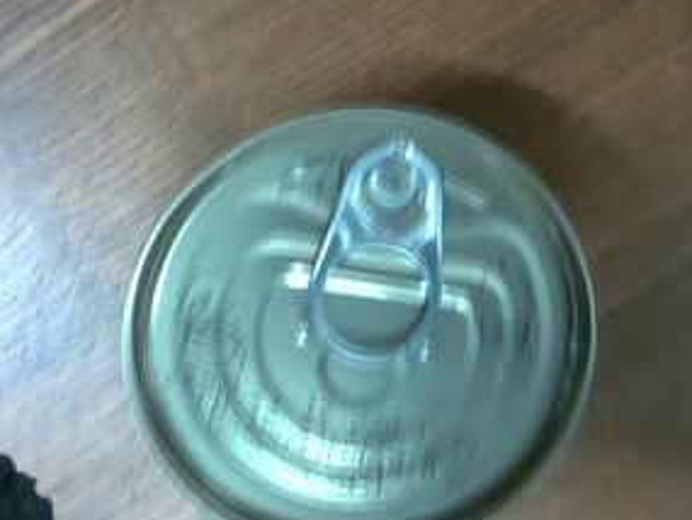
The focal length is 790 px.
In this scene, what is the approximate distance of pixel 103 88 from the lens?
0.491ft

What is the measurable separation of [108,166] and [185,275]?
3.5 cm

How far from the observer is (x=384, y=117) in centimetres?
13.3

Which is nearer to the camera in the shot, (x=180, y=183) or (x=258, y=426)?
(x=258, y=426)

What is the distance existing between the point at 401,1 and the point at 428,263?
0.06 metres

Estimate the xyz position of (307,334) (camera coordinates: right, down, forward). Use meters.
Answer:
(-0.006, 0.012, 0.128)

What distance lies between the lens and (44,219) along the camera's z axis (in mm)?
154

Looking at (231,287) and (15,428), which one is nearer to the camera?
(231,287)

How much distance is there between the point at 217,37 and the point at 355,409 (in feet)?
0.24

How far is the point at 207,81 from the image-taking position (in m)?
0.15

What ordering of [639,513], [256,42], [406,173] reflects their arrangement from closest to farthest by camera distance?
[406,173]
[256,42]
[639,513]

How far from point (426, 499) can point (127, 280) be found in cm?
7.0

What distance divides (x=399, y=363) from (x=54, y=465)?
0.08 metres

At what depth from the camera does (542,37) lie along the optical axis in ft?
0.49

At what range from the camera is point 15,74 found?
0.488 ft

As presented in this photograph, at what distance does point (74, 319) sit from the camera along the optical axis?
0.520 feet

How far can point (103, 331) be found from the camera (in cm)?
15.9

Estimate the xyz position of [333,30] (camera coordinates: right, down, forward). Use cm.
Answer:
(-0.2, -4.4, 14.9)

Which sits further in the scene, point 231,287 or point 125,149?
point 125,149

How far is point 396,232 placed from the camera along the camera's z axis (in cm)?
12.4

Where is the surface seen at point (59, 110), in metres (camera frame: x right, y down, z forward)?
(-0.053, -0.028, 0.150)

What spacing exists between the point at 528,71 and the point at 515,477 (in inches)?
3.01

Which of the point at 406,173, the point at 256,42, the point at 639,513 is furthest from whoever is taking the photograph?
the point at 639,513
